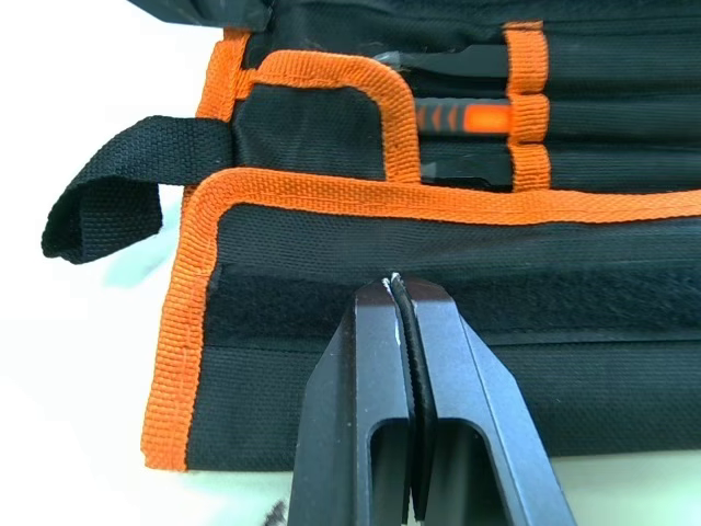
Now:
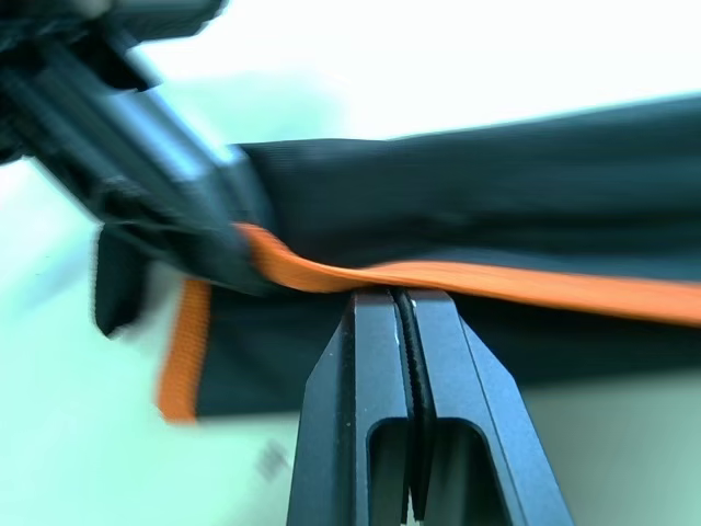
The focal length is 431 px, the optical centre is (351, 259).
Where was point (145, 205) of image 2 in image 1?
moved
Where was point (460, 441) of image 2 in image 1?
on the gripper
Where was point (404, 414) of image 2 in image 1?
on the gripper
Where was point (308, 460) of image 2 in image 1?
on the gripper
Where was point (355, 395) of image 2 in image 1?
on the gripper
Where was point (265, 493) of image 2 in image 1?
out of view
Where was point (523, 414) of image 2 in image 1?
on the gripper
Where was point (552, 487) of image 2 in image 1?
on the gripper
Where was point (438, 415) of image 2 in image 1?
on the gripper
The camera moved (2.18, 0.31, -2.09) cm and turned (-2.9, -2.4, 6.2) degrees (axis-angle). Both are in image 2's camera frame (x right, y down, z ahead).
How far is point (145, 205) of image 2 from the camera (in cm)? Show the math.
Match in image 1: it moved, so can't triangulate
Depth ≈ 9.6 cm
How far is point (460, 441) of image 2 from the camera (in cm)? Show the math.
Match in image 1: it moves with the camera, so can't triangulate
Depth ≈ 5.9 cm
